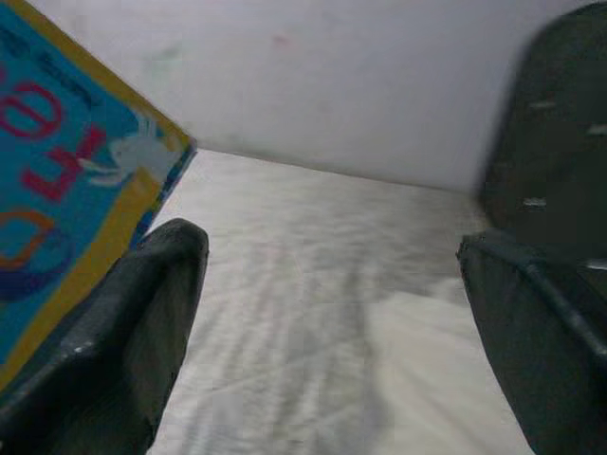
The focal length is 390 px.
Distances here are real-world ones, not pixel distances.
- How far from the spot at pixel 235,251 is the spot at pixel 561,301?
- 79.9 centimeters
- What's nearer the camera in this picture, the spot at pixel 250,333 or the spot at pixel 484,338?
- The spot at pixel 484,338
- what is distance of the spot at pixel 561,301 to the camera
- 6.5 centimeters
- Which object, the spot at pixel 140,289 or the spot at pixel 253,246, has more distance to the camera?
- The spot at pixel 253,246
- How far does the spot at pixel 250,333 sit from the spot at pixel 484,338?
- 58.1 centimeters
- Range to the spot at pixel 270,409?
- 52.0 centimeters
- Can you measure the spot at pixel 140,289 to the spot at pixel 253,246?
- 80.4 centimeters
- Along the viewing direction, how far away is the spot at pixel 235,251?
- 83.9 centimeters
